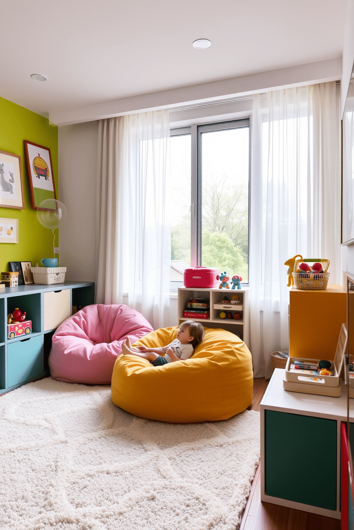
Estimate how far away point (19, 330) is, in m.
2.963
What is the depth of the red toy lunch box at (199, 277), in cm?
315.6
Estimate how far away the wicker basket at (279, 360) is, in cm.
279.3
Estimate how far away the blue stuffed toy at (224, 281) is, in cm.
315.4
